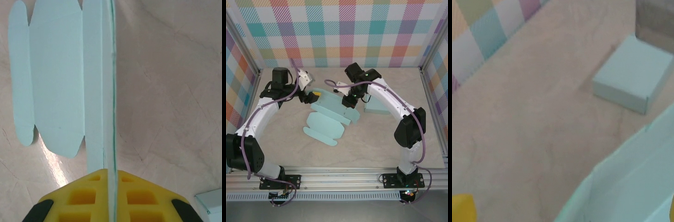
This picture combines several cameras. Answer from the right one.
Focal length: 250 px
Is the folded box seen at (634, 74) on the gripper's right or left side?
right

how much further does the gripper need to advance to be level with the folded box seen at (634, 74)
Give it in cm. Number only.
34.8

